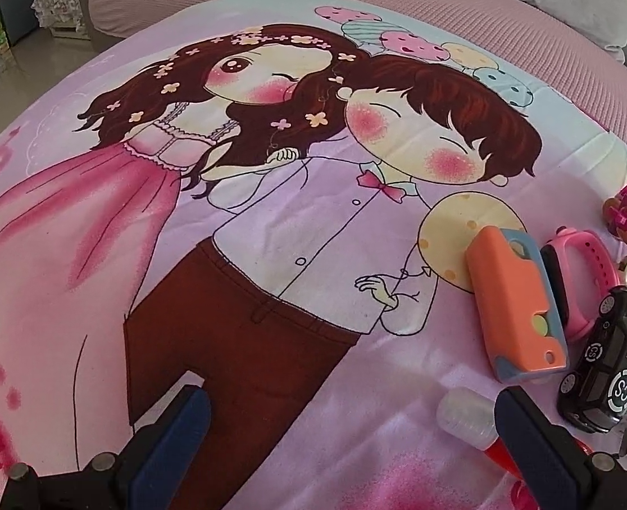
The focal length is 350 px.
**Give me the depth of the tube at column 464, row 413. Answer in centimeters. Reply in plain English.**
The distance from the camera to the tube at column 464, row 413 is 10.6 centimeters.

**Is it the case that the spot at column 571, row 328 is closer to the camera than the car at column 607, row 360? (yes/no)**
no

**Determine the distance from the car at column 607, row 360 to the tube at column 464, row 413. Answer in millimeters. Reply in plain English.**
The direct distance between the car at column 607, row 360 and the tube at column 464, row 413 works out to 73 millimeters.

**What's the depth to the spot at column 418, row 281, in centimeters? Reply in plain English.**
In this image, the depth of the spot at column 418, row 281 is roughly 14.9 centimeters.

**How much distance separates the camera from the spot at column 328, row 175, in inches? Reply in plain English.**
The distance from the camera to the spot at column 328, row 175 is 7.0 inches.

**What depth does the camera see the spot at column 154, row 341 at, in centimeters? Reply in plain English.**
Looking through the camera, the spot at column 154, row 341 is about 12.7 centimeters away.

